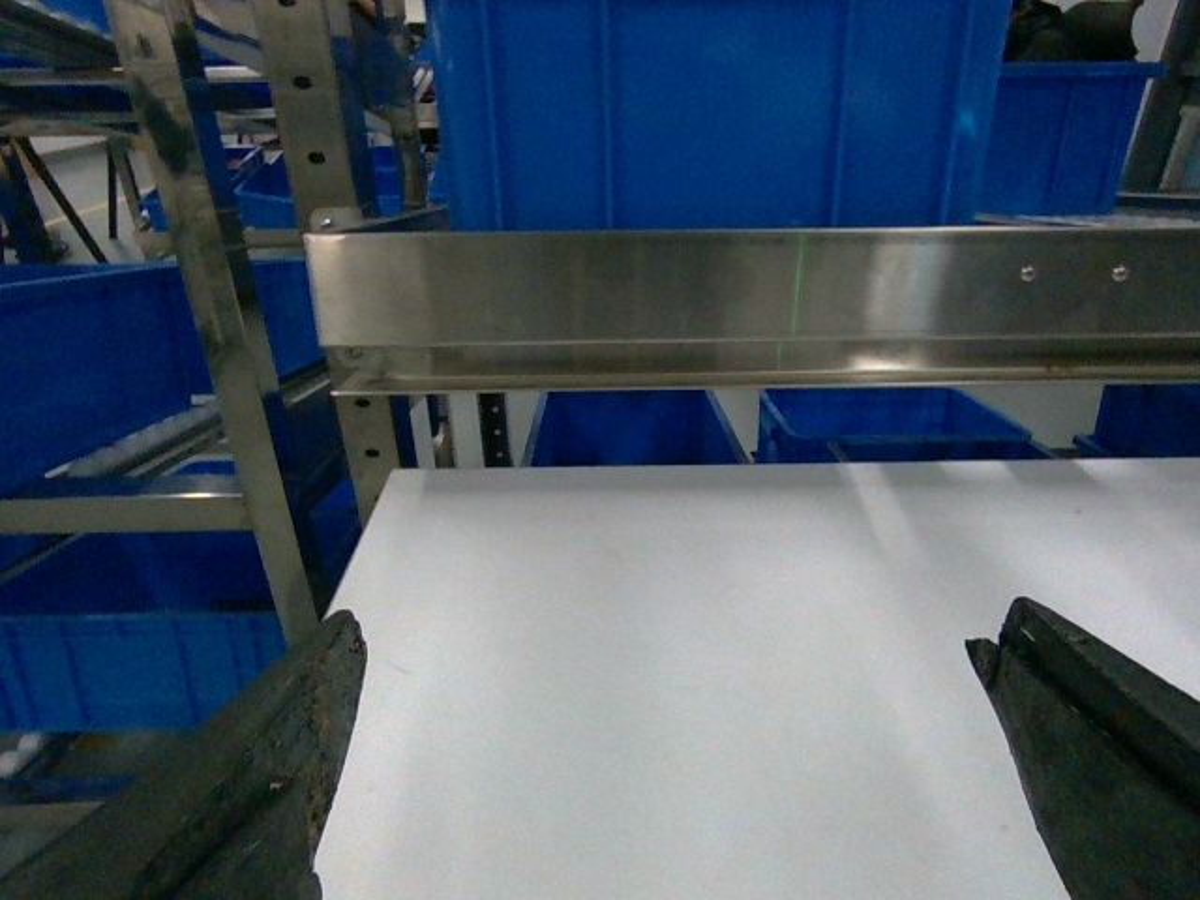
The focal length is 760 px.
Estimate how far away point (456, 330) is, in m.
0.474
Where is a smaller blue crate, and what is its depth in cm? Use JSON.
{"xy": [589, 426], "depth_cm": 148.7}
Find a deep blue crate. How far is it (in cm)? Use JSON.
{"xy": [619, 113], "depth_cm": 43.0}
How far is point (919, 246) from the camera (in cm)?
44.9
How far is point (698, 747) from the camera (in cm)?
34.9
